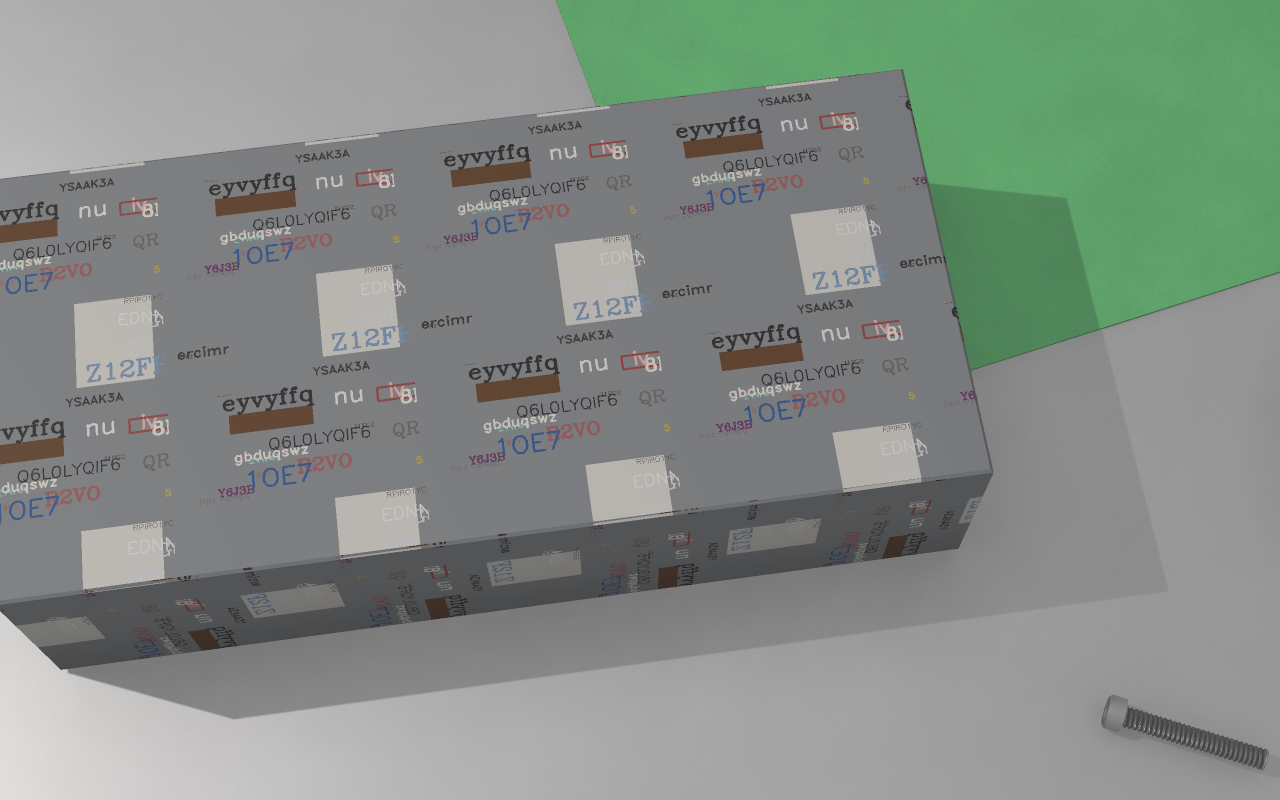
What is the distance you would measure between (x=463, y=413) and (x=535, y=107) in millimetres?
143

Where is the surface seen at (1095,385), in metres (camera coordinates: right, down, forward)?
(0.132, -0.004, 0.570)

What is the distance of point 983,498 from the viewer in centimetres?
55.6

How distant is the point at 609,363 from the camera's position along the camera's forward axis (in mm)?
504

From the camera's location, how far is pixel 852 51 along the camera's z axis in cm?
61.3

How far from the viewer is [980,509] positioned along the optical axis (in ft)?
1.820

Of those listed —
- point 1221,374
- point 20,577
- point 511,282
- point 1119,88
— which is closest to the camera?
point 20,577

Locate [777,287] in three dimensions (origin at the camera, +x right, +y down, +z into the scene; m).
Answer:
(0.036, -0.029, 0.513)

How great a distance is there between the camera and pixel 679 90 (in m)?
0.607

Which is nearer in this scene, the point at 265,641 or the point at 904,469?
the point at 904,469

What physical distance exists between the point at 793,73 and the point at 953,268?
0.081m

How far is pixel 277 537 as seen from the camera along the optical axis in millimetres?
486

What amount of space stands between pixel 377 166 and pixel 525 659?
5.49 inches

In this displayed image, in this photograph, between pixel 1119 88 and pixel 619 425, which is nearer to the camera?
pixel 619 425

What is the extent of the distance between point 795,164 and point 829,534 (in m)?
0.099

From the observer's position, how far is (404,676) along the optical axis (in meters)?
0.536

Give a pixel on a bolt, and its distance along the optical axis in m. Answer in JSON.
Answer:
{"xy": [1180, 733], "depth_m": 0.523}

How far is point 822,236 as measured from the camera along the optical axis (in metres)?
0.518
